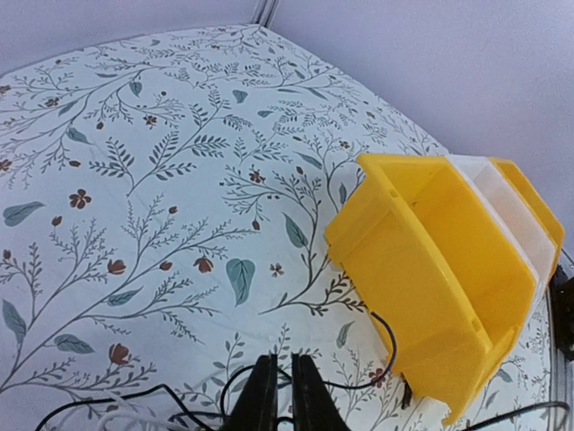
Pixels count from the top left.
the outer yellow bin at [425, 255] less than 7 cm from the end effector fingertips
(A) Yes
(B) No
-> B
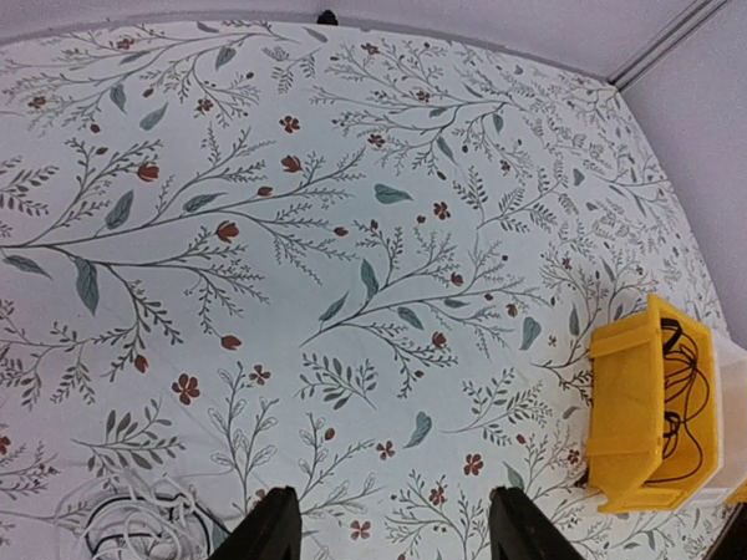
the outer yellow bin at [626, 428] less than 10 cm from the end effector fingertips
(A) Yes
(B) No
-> B
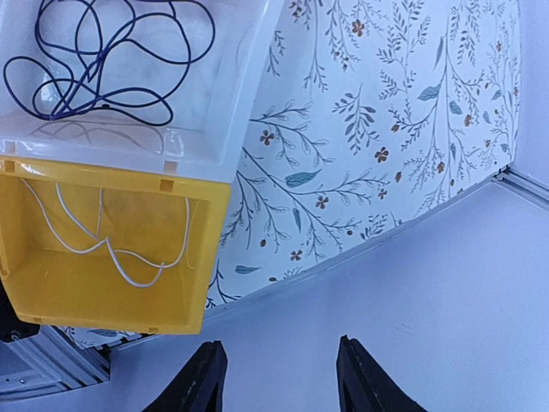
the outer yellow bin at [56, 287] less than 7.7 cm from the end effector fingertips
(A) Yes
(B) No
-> B
